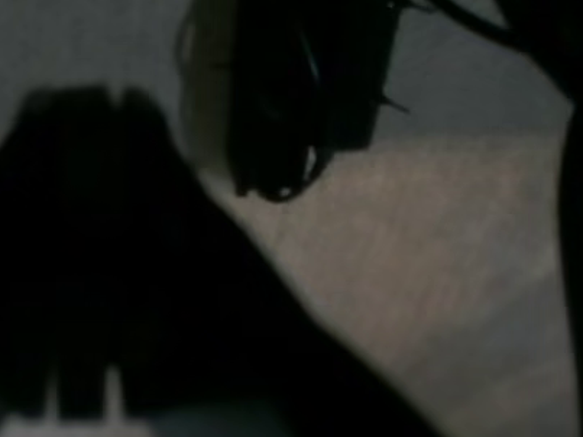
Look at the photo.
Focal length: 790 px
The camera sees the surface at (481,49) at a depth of 833 mm.
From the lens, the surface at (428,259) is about 993 mm away.
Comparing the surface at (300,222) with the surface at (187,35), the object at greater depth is the surface at (300,222).
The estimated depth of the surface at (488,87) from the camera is 860 mm.
